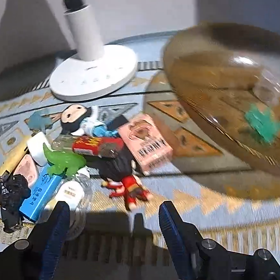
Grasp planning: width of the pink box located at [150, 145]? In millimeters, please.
about 36 mm
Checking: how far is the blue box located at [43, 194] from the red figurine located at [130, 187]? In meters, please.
about 0.09 m
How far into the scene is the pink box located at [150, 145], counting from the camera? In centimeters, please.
about 19 cm
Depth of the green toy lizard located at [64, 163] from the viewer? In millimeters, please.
about 201 mm
